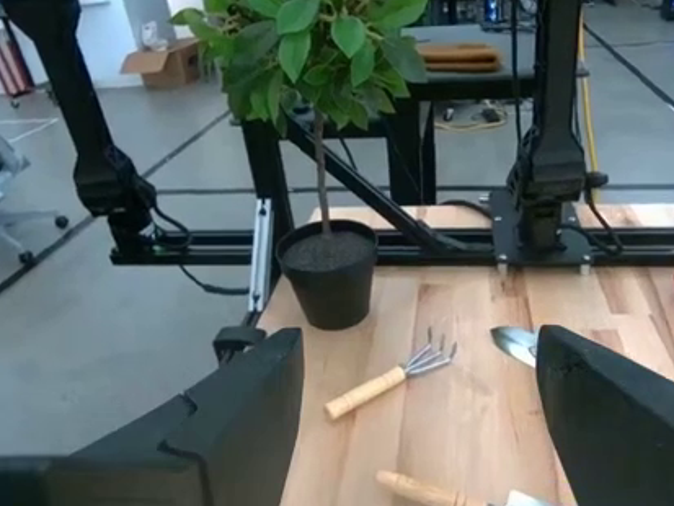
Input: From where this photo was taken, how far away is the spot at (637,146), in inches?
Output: 124.1 in
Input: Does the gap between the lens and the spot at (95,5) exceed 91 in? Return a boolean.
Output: True
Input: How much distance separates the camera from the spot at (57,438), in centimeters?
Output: 167.3 cm
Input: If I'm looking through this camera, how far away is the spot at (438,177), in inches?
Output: 122.0 in
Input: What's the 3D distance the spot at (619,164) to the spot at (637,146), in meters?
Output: 0.307 m
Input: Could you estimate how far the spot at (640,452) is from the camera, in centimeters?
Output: 6.9 cm
